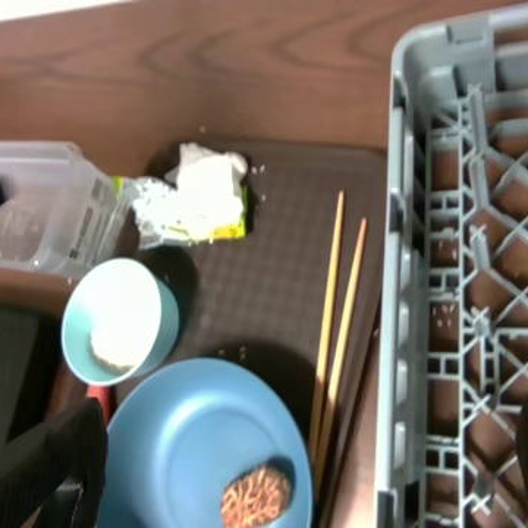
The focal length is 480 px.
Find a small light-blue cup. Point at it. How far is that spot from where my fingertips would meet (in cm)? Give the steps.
Where the fingertips would meet: pixel (314, 436), depth ≈ 9.5 cm
Small light-blue cup: pixel (122, 301), depth ≈ 48.4 cm
Forward = object depth − fingertip depth = 48.4 − 9.5 = 38.9 cm
Right of the fingertips ≈ -19.6 cm
Down from the fingertips ≈ 0.6 cm
Total distance = √(forward² + right² + down²) = √(38.9² + (-19.6)² + 0.6²) = 43.6 cm
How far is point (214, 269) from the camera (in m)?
0.48
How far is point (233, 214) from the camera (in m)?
0.46
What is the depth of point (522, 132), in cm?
39.4
